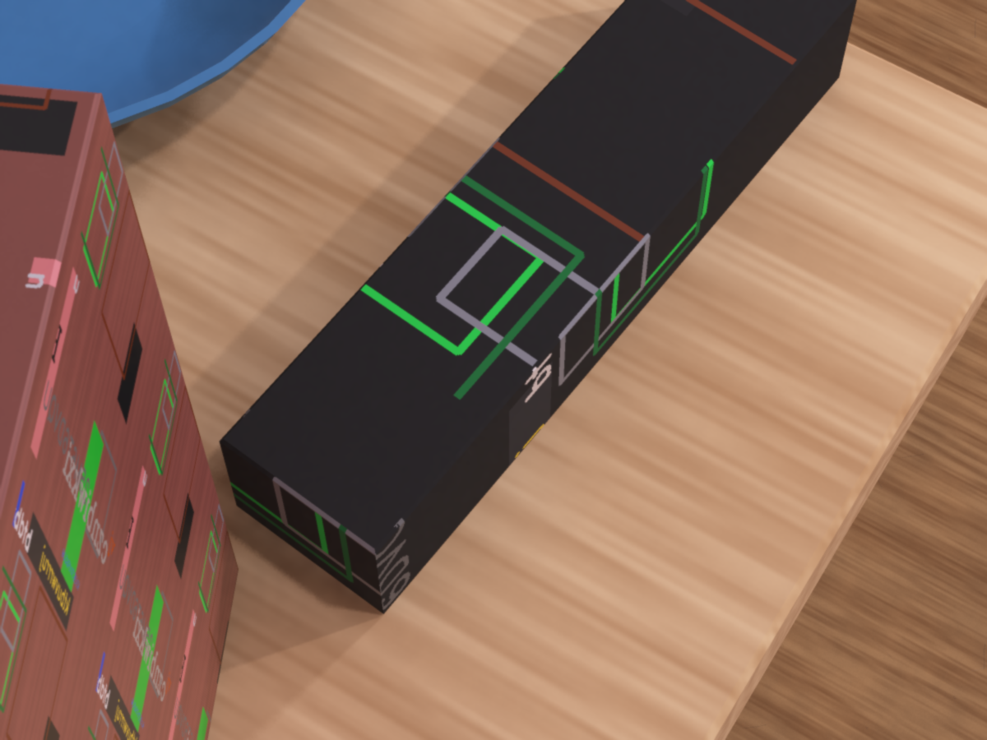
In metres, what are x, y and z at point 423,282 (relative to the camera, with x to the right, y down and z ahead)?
(-0.017, -0.021, 0.516)

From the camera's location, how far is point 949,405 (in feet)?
5.17

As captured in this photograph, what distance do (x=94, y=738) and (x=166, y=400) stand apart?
0.223 ft

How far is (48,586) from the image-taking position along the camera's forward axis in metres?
0.34

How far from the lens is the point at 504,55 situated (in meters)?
0.59

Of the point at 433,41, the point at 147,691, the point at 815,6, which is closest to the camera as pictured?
the point at 147,691

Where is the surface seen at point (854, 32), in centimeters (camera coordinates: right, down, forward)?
(28.4, -26.6, 172.8)

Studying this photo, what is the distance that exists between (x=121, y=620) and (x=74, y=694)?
32mm

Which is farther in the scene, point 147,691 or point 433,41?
point 433,41

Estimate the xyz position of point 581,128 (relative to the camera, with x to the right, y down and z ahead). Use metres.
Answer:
(0.021, -0.059, 0.536)

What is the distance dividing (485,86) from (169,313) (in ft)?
0.35

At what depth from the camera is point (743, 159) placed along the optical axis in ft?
1.81

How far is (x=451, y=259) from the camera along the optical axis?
519 millimetres

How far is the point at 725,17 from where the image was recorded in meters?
0.55

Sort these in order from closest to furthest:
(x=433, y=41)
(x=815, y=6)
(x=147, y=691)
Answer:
(x=147, y=691) → (x=815, y=6) → (x=433, y=41)

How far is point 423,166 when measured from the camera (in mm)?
576

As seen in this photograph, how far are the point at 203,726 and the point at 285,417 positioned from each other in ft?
0.24

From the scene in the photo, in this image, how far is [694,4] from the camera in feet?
1.81

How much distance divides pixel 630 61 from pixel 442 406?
0.347ft

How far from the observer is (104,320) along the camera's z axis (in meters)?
0.36

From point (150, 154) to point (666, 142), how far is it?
0.458ft
